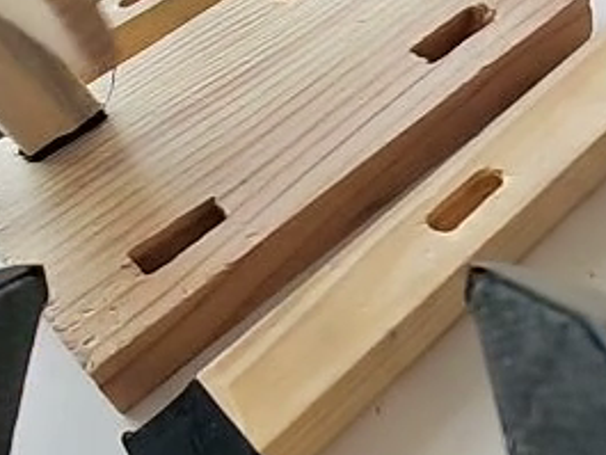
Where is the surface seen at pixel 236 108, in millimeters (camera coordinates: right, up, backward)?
(-23, 40, -235)

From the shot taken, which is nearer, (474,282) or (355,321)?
(474,282)

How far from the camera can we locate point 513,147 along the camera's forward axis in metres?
0.199

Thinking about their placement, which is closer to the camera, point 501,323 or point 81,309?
point 501,323

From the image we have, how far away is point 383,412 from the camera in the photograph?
0.574 feet

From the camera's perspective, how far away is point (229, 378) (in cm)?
17.0

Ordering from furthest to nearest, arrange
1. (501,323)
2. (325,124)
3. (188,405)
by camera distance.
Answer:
1. (325,124)
2. (188,405)
3. (501,323)

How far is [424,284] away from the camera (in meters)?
0.174

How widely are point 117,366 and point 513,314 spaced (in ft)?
0.408

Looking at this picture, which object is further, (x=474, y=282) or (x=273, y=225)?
(x=273, y=225)

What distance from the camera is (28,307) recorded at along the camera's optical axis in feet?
0.311

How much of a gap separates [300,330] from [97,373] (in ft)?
0.180

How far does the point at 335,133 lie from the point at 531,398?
14.2 centimetres

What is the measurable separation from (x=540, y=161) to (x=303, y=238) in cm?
7.0

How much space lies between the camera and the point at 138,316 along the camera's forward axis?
18.7 cm

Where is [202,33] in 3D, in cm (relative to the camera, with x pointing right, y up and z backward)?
(-3.9, 7.6, -27.1)

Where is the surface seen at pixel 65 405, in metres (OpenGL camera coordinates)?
(-0.071, -0.053, -0.204)

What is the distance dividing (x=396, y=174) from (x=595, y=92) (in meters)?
0.062

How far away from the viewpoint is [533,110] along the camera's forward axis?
0.674 feet

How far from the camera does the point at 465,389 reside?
174mm

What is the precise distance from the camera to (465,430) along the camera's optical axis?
167 millimetres

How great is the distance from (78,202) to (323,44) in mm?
100

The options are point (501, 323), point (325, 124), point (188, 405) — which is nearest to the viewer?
point (501, 323)
